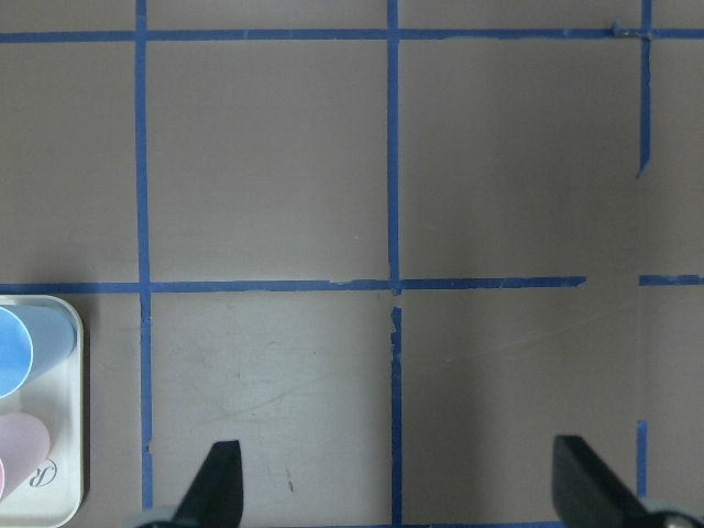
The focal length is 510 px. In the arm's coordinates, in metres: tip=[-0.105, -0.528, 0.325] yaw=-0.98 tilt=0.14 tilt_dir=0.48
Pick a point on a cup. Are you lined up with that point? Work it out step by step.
Cup: pixel (37, 334)
Going straight down, the gripper lands at: (365, 335)
Error right in the picture ~ -0.269 m
Error up in the picture ~ 0.013 m
Picture right, in the arm's axes = (cos(yaw), sin(yaw)) = (cos(-0.98), sin(-0.98)) = (0.557, -0.830)
Picture up, in the arm's axes = (-sin(yaw), cos(yaw)) = (0.830, 0.557)
Move = error right * picture right + error up * picture up = -0.269 * (0.557, -0.830) + 0.013 * (0.830, 0.557) = (-0.139, 0.231) m
Target = tip + move = (-0.105, -0.528) + (-0.139, 0.231) = (-0.244, -0.297) m
Distance to move = sqrt((-0.139)**2 + 0.231**2) = 0.270 m
Lined up (within 0.02 m)? 0.270 >= 0.02, so no
